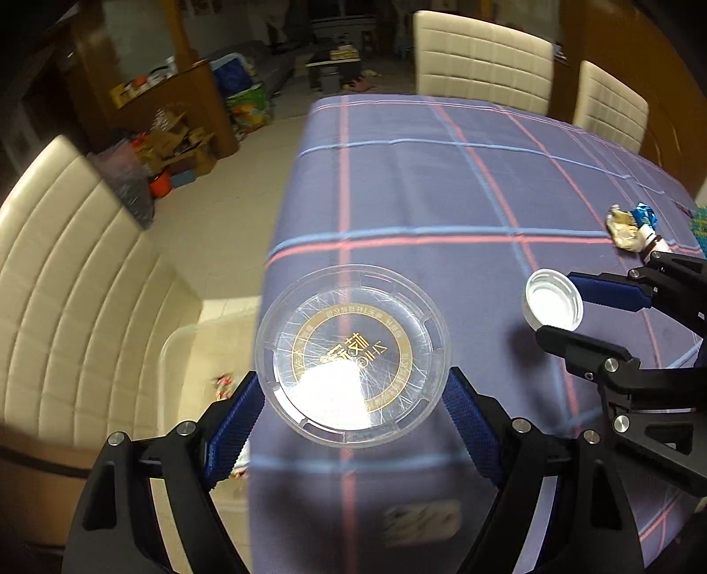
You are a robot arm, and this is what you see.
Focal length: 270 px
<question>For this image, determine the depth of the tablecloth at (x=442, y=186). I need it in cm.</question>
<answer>Approx. 25.0 cm.</answer>
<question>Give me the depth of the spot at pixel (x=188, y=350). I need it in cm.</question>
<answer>Approx. 38.7 cm.</answer>
